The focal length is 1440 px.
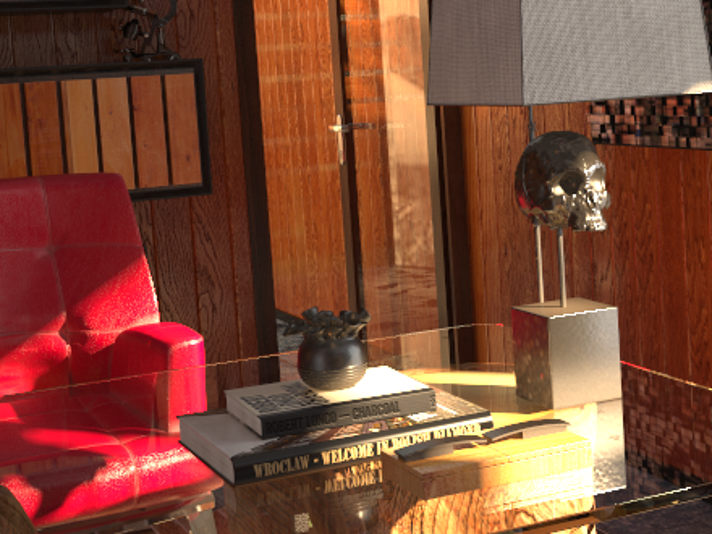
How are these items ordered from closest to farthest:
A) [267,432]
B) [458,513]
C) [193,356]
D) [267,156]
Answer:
[458,513] → [267,432] → [193,356] → [267,156]

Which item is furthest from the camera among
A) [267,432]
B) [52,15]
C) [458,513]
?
[52,15]

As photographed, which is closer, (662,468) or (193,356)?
(662,468)

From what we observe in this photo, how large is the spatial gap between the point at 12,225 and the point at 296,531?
1.75m

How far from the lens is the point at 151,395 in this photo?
2447 millimetres

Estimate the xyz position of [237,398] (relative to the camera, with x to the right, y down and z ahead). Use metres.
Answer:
(-0.16, 0.18, 2.06)

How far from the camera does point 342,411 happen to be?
1969mm

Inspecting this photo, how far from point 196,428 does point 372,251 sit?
326 cm

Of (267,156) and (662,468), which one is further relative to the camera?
(267,156)

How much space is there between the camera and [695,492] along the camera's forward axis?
5.59 ft

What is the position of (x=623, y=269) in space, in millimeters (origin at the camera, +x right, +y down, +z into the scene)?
(733, 8, 3895)

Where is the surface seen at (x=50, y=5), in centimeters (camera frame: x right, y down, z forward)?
(-82, -71, 397)

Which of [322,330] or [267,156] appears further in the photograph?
[267,156]

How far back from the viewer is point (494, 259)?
464 cm

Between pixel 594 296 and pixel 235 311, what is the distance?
1161mm

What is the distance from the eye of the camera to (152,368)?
288 centimetres

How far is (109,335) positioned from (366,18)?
2258mm

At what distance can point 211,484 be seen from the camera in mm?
1895

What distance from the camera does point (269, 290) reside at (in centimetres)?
458

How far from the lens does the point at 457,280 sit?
4.82 metres

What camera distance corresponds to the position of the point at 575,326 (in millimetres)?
2118

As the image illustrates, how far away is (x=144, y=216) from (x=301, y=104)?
1.93 metres

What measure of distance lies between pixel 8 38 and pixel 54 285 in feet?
4.12
